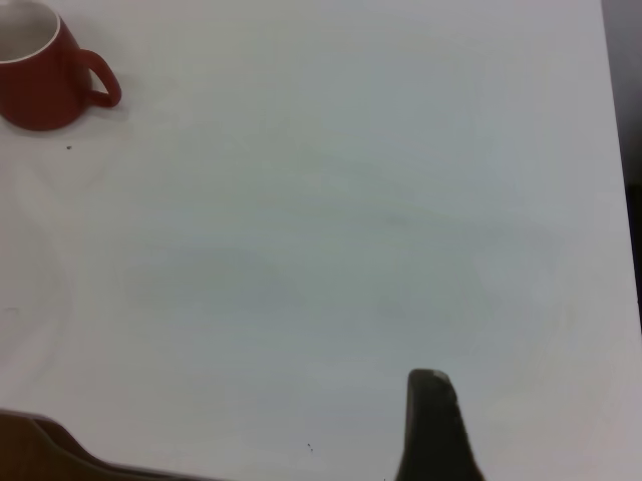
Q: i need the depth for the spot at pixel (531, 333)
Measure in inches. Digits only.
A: 19.6
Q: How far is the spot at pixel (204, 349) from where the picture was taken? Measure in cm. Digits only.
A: 48.6
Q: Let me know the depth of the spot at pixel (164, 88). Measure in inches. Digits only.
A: 23.9
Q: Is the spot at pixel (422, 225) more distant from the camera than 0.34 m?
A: yes
